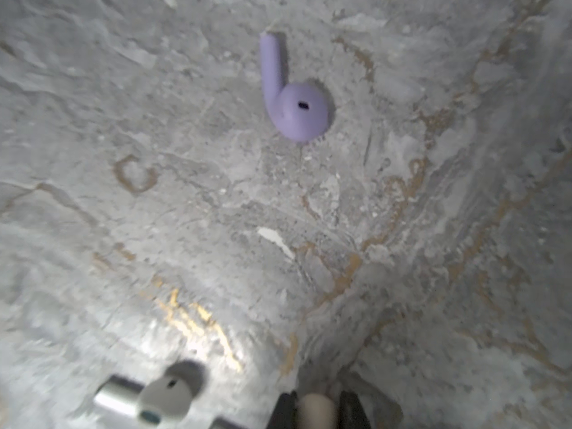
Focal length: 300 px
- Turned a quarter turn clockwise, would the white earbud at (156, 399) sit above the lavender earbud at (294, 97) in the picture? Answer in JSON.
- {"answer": "yes"}
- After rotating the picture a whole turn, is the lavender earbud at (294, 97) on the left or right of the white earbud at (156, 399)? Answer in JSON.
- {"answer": "right"}
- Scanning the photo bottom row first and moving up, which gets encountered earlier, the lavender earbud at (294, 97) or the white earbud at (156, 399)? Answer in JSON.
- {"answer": "the white earbud"}
